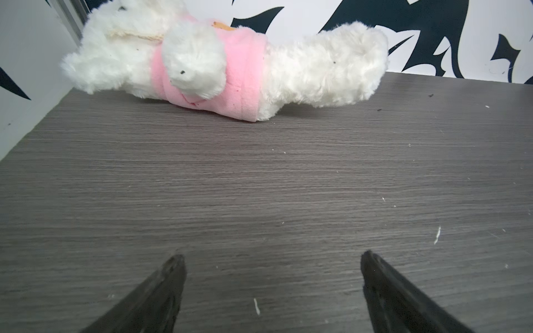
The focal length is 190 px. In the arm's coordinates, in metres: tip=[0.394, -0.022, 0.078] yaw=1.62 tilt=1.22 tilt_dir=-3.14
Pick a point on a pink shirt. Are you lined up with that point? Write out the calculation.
Pink shirt: pixel (243, 69)
Where the gripper would land if lowered vertically: (262, 290)
Gap right in the picture ≈ -0.029 m
Gap up in the picture ≈ 0.154 m
Picture right, in the arm's axes = (cos(yaw), sin(yaw)) = (cos(1.62), sin(1.62)) = (-0.049, 0.999)
Picture up, in the arm's axes = (-sin(yaw), cos(yaw)) = (-0.999, -0.049)
Move = gap right * picture right + gap up * picture up = -0.029 * (-0.049, 0.999) + 0.154 * (-0.999, -0.049) = (-0.152, -0.037) m
New position = tip + move = (0.394, -0.022) + (-0.152, -0.037) = (0.242, -0.059) m
Length of the move = sqrt((-0.152)^2 + (-0.037)^2) = 0.156 m
Lined up (within 0.02 m)? 0.156 >= 0.02, so no
